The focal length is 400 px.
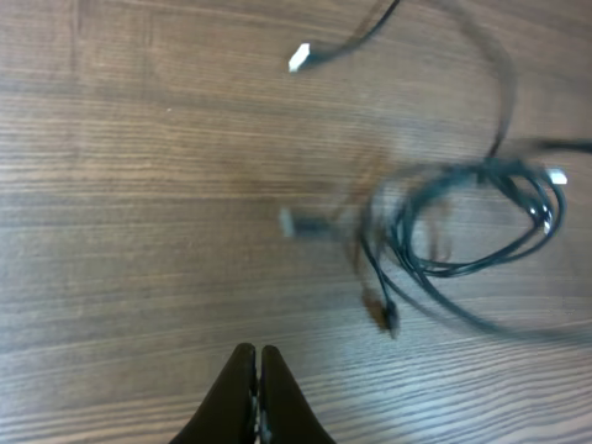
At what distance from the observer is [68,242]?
0.670 ft

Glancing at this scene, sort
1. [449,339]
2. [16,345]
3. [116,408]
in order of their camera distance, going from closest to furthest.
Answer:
1. [16,345]
2. [116,408]
3. [449,339]

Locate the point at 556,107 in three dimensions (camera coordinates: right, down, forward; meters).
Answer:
(0.233, -0.103, 0.378)

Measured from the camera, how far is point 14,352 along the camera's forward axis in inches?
7.75

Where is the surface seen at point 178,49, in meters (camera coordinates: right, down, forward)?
(-0.067, -0.098, 0.221)

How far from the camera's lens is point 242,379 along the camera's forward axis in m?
0.07

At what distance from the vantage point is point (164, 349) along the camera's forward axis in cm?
23.4

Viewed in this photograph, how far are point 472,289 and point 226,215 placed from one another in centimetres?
22.9

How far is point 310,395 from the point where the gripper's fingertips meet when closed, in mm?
212

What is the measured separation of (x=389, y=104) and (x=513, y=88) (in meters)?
0.13

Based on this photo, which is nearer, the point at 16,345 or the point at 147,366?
the point at 16,345

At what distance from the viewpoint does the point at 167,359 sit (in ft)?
0.77

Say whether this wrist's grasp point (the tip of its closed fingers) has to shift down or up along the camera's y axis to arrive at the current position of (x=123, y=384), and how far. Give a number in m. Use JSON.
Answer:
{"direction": "down", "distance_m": 0.061}

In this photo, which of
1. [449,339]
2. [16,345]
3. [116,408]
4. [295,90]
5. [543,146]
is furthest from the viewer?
[543,146]

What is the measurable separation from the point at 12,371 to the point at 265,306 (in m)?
0.15

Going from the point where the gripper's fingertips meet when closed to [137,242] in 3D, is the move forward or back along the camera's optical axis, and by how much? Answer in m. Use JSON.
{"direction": "forward", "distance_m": 0.126}

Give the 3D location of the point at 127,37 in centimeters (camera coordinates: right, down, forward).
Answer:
(-9.1, -10.0, 20.8)

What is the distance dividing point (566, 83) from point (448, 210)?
17.7 cm

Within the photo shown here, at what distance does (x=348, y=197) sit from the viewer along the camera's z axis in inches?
11.19

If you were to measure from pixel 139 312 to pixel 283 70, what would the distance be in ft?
0.56

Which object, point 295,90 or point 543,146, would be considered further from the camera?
point 543,146

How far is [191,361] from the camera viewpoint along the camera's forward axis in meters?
0.24

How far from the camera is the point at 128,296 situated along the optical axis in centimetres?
22.2

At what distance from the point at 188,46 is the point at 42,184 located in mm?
110

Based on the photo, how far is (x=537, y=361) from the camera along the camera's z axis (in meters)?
0.40

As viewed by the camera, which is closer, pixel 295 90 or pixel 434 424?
pixel 295 90

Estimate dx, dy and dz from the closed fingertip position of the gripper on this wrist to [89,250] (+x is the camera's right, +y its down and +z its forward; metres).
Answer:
(-0.104, -0.018, 0.115)
